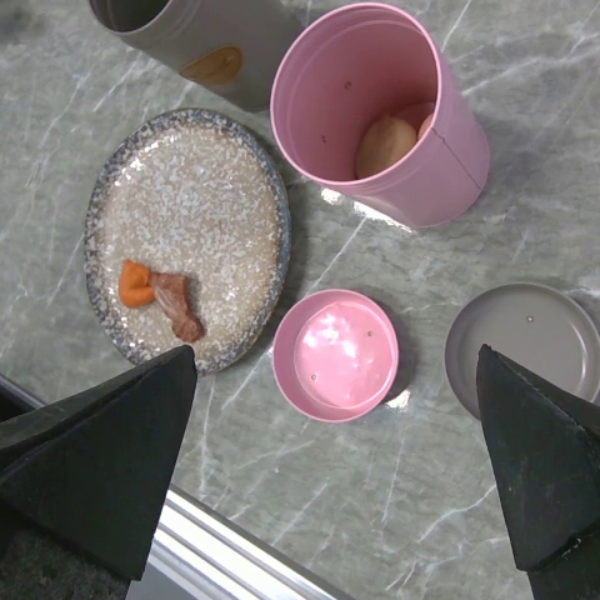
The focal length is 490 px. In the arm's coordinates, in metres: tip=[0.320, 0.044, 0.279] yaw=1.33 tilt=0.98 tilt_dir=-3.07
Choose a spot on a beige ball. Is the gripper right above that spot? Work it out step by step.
Beige ball: pixel (384, 144)
Going straight down, the gripper lands at: (484, 331)
Error right in the image ~ -0.070 m
Error up in the image ~ 0.147 m
Image right, in the arm's axes = (cos(yaw), sin(yaw)) = (cos(1.33), sin(1.33)) = (0.238, 0.971)
Image up, in the arm's axes = (-sin(yaw), cos(yaw)) = (-0.971, 0.238)
Move = error right * image right + error up * image up = -0.070 * (0.238, 0.971) + 0.147 * (-0.971, 0.238) = (-0.159, -0.033) m
Target = tip + move = (0.320, 0.044) + (-0.159, -0.033) = (0.161, 0.011) m
Distance to move = sqrt((-0.159)**2 + (-0.033)**2) = 0.162 m
Lined up (within 0.02 m)? 0.162 >= 0.02, so no
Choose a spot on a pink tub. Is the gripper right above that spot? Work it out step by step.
Pink tub: pixel (440, 138)
Going straight down, the gripper lands at: (484, 331)
Error right in the image ~ -0.001 m
Error up in the image ~ 0.111 m
Image right, in the arm's axes = (cos(yaw), sin(yaw)) = (cos(1.33), sin(1.33)) = (0.238, 0.971)
Image up, in the arm's axes = (-sin(yaw), cos(yaw)) = (-0.971, 0.238)
Move = error right * image right + error up * image up = -0.001 * (0.238, 0.971) + 0.111 * (-0.971, 0.238) = (-0.108, 0.025) m
Target = tip + move = (0.320, 0.044) + (-0.108, 0.025) = (0.212, 0.069) m
Distance to move = sqrt((-0.108)**2 + 0.025**2) = 0.111 m
Lined up (within 0.02 m)? 0.111 >= 0.02, so no
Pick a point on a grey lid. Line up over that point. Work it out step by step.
Grey lid: pixel (524, 349)
Going straight down, the gripper lands at: (484, 331)
Error right in the image ~ 0.029 m
Error up in the image ~ -0.013 m
Image right, in the arm's axes = (cos(yaw), sin(yaw)) = (cos(1.33), sin(1.33)) = (0.238, 0.971)
Image up, in the arm's axes = (-sin(yaw), cos(yaw)) = (-0.971, 0.238)
Move = error right * image right + error up * image up = 0.029 * (0.238, 0.971) + (-0.013) * (-0.971, 0.238) = (0.020, 0.025) m
Target = tip + move = (0.320, 0.044) + (0.020, 0.025) = (0.340, 0.069) m
Distance to move = sqrt(0.020**2 + 0.025**2) = 0.032 m
Lined up to begin with (within 0.02 m)? 0.032 >= 0.02, so no
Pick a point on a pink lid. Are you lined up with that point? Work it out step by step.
Pink lid: pixel (334, 354)
Going straight down, the gripper lands at: (484, 331)
Error right in the image ~ -0.131 m
Error up in the image ~ -0.022 m
Image right, in the arm's axes = (cos(yaw), sin(yaw)) = (cos(1.33), sin(1.33)) = (0.238, 0.971)
Image up, in the arm's axes = (-sin(yaw), cos(yaw)) = (-0.971, 0.238)
Move = error right * image right + error up * image up = -0.131 * (0.238, 0.971) + (-0.022) * (-0.971, 0.238) = (-0.010, -0.132) m
Target = tip + move = (0.320, 0.044) + (-0.010, -0.132) = (0.310, -0.088) m
Distance to move = sqrt((-0.010)**2 + (-0.132)**2) = 0.132 m
Lined up (within 0.02 m)? 0.132 >= 0.02, so no
